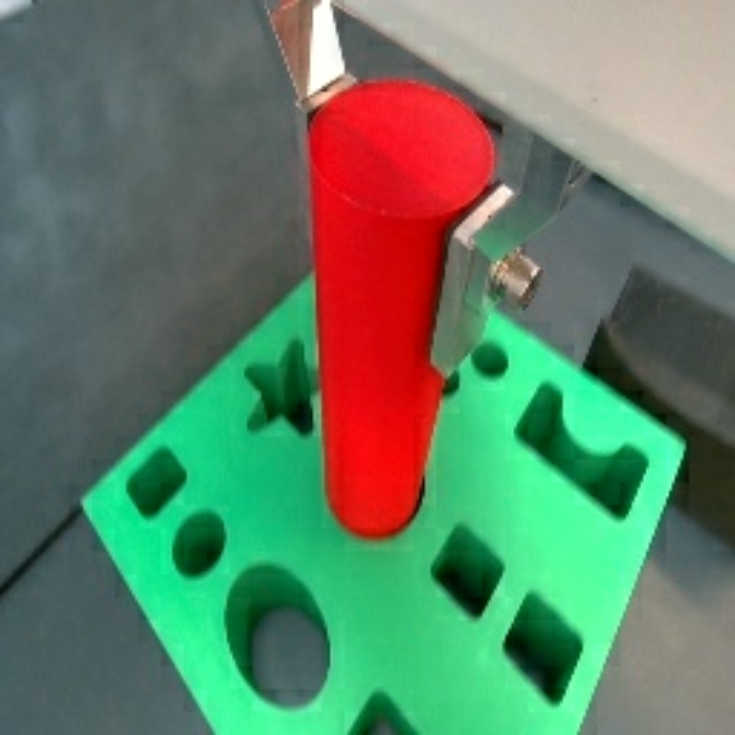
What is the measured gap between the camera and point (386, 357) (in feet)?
0.451

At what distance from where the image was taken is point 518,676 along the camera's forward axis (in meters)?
0.188

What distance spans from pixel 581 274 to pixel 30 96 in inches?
16.12

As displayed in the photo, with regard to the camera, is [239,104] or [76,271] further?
[239,104]

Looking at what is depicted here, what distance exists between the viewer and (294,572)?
0.214 metres

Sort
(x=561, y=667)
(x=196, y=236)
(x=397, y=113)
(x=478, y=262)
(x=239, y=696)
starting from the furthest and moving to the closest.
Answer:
(x=196, y=236)
(x=561, y=667)
(x=239, y=696)
(x=397, y=113)
(x=478, y=262)

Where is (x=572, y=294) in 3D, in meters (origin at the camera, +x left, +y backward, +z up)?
(-0.175, -0.366, 0.047)

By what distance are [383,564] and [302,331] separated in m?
0.125

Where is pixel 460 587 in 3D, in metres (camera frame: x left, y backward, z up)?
(-0.058, -0.253, -0.092)

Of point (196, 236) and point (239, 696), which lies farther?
point (196, 236)

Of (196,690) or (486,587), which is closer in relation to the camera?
(196,690)

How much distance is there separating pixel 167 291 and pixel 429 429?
22.4 centimetres

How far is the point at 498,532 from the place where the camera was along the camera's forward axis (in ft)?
0.720

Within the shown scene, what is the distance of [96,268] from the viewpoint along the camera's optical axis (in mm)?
293

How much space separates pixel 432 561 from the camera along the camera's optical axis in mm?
214

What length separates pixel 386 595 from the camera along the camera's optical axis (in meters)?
0.207

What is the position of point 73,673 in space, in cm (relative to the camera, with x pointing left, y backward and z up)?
(15.6, -24.3, -12.4)

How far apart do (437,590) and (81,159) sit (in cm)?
29.3

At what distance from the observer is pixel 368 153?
0.378ft

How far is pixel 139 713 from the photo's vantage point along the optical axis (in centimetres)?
23.3

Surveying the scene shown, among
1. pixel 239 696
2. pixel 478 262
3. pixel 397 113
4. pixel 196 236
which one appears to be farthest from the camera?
pixel 196 236

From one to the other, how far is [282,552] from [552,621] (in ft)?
0.423

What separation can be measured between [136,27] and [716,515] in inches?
17.24
